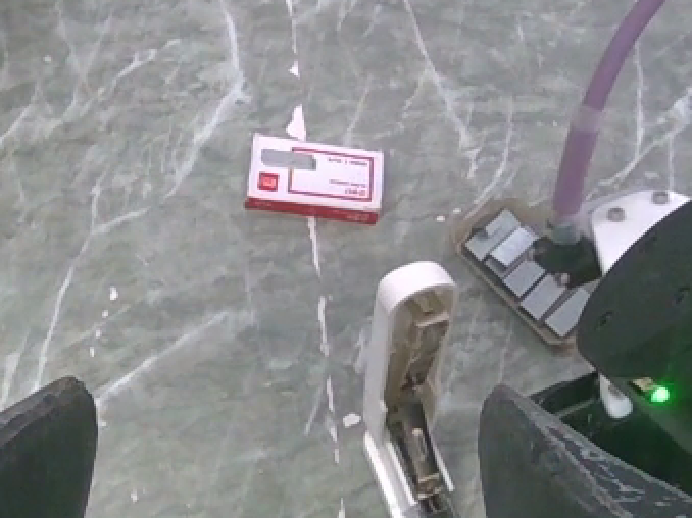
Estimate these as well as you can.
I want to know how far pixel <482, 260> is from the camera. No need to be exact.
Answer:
0.46 m
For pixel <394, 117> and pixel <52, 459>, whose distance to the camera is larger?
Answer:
pixel <394, 117>
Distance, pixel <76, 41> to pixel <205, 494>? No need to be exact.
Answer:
0.25 m
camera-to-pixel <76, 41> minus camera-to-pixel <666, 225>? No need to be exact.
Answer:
0.24 m
